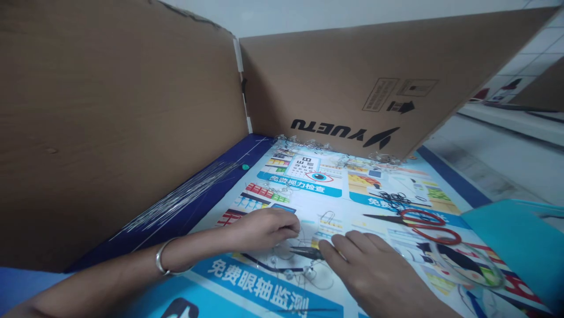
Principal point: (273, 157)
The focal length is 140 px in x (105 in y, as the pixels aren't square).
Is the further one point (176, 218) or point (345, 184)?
point (345, 184)

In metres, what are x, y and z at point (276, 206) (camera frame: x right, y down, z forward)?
(0.007, 0.160, 0.343)

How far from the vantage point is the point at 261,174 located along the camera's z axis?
0.44 meters

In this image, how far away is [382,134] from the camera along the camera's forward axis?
0.47 meters

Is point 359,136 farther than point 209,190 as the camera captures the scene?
Yes

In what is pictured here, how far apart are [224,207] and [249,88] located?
585 millimetres

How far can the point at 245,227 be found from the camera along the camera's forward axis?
0.628 ft

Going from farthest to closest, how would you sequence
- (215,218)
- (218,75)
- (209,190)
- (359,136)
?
(359,136) → (218,75) → (209,190) → (215,218)

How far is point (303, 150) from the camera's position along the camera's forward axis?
0.57 meters

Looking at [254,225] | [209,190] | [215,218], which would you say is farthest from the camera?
[209,190]

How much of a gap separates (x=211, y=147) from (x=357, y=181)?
48.9 cm

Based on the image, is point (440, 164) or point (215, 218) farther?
point (440, 164)

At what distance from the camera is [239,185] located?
1.305 feet

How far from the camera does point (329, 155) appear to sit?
0.56 m

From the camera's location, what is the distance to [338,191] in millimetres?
388

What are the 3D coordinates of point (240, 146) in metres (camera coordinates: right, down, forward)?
(-0.141, -0.062, 0.606)

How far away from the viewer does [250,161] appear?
1.653ft

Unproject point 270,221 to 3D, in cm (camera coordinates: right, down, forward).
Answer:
(-0.5, 12.1, 19.8)

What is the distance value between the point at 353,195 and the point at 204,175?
43.7 centimetres

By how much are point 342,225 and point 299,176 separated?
193mm

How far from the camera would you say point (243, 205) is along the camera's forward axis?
340mm

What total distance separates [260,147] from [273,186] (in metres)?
0.29

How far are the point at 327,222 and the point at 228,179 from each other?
303 millimetres
